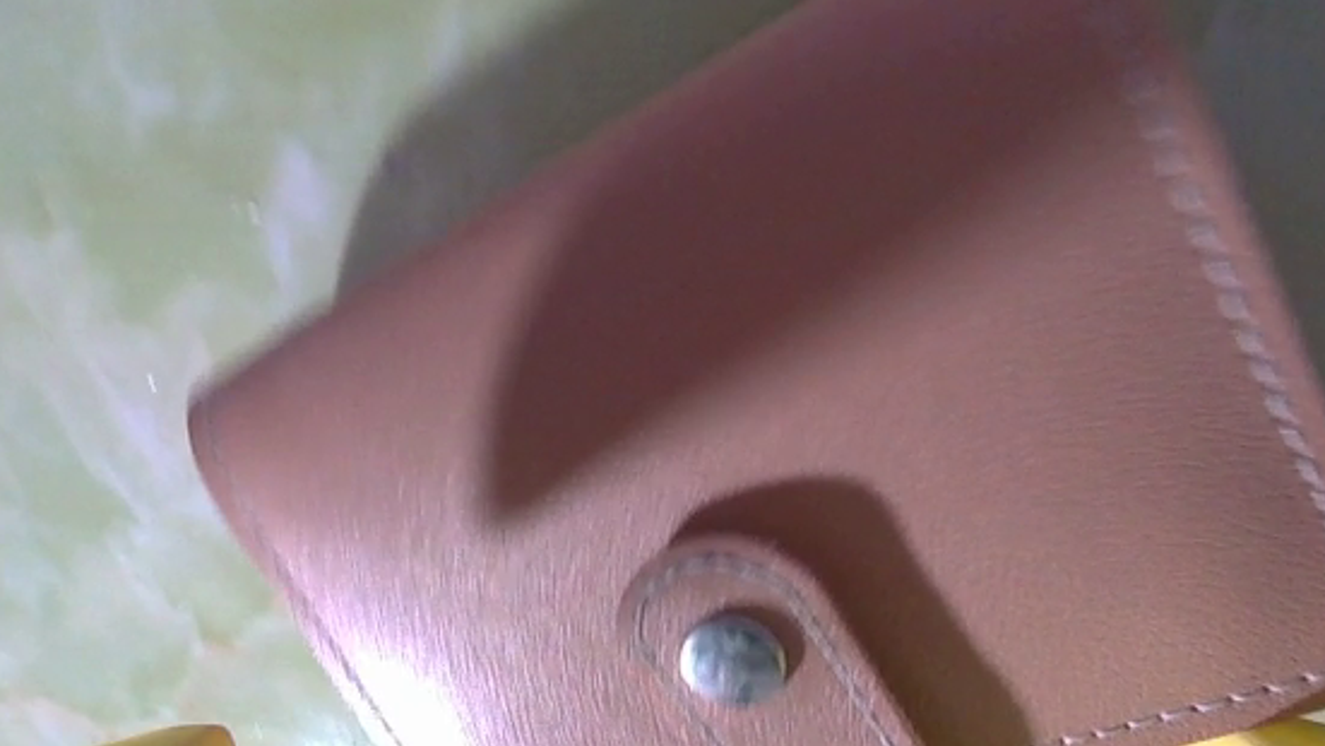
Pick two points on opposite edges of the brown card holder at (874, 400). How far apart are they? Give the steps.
Physical size: about 9.5 cm
Opposite edges: (339, 681), (1263, 256)
Size in the image = sqrt((1263 - 339)^2 + (681 - 256)^2) = 1017 px
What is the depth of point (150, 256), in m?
0.129
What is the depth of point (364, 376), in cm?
9.1
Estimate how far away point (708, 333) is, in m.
0.081
